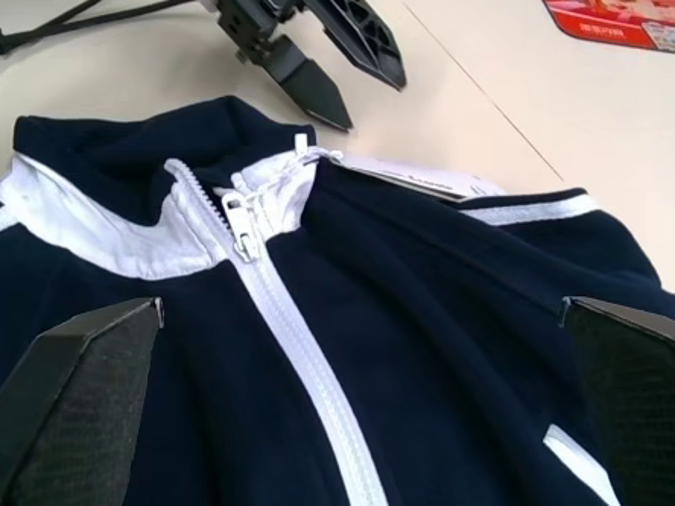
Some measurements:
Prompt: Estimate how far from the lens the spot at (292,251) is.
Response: around 11.0 in

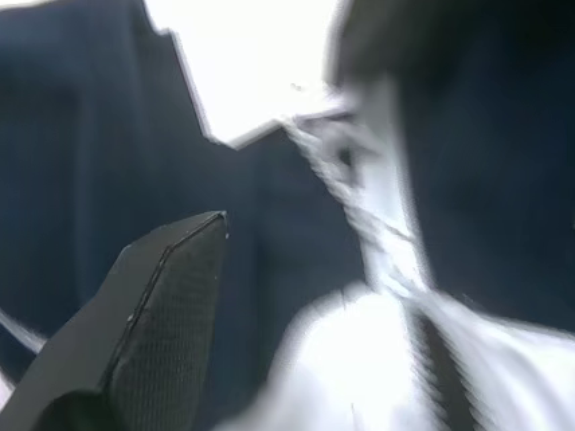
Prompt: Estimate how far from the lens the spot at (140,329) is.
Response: around 2.7 in

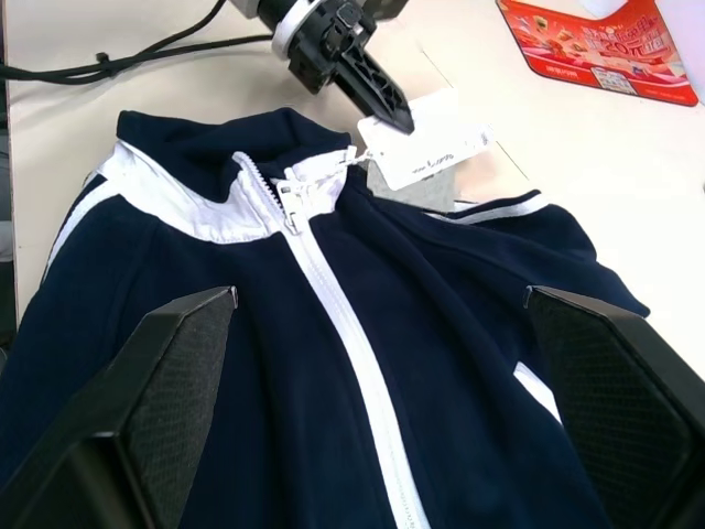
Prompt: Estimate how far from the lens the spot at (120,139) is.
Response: around 10.4 in

